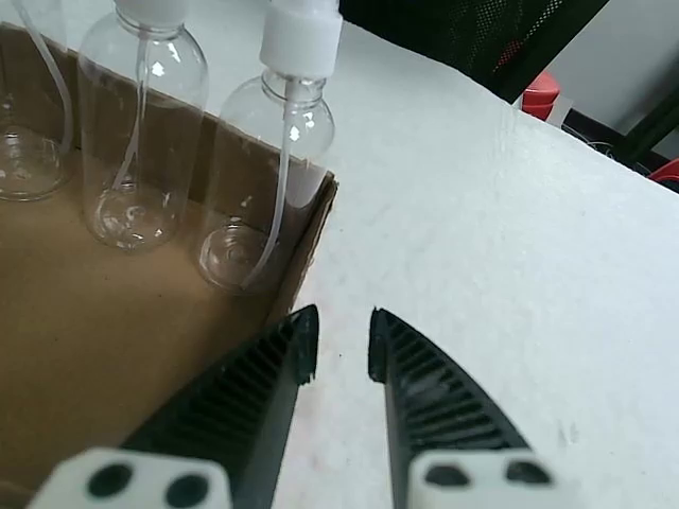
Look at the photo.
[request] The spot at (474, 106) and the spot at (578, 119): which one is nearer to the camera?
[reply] spot at (474, 106)
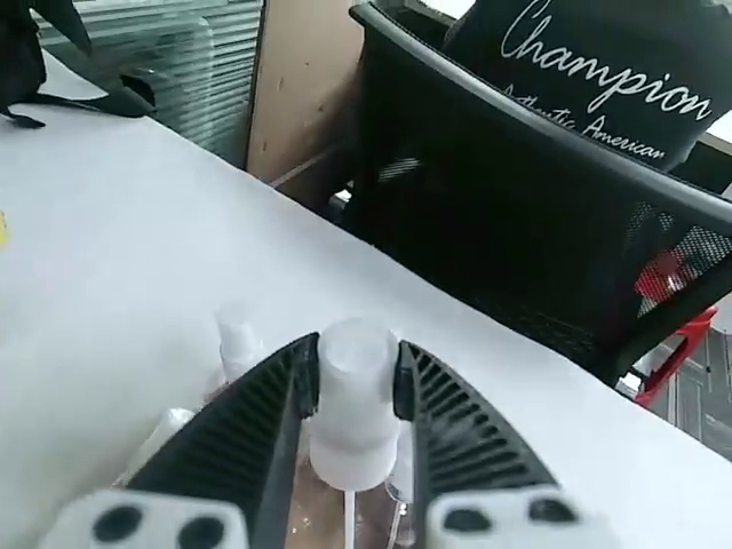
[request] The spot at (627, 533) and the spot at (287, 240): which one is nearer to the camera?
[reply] spot at (627, 533)
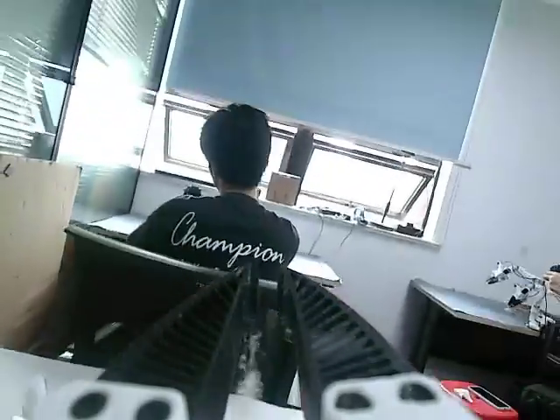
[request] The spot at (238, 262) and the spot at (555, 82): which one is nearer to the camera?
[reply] spot at (238, 262)
